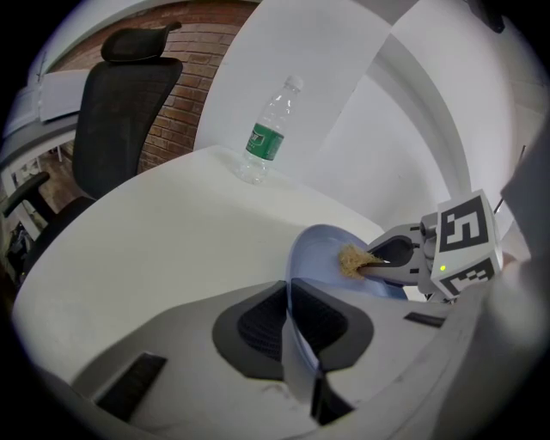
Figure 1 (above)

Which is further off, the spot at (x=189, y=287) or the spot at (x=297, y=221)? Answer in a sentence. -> The spot at (x=297, y=221) is the more distant one.
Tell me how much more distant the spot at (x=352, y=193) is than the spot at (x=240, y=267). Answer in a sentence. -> I'd say 17.3 inches.
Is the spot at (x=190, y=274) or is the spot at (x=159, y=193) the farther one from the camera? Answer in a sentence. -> The spot at (x=159, y=193) is deeper.
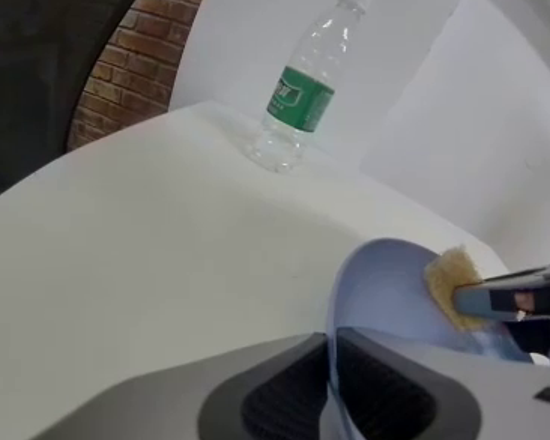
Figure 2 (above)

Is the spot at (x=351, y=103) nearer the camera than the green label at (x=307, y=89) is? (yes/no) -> No
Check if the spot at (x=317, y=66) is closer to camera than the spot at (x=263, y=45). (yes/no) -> Yes
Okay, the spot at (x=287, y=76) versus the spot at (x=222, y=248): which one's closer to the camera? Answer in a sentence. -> The spot at (x=222, y=248) is in front.
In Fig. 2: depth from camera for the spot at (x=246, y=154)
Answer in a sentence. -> It's 11.4 inches away.
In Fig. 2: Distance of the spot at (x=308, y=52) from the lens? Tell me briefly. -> 8.7 inches or so.
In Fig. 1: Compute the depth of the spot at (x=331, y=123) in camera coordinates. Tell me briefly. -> About 13.1 inches from the camera.
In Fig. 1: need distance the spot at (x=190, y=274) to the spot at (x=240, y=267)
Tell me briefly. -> Just about 2.0 inches.
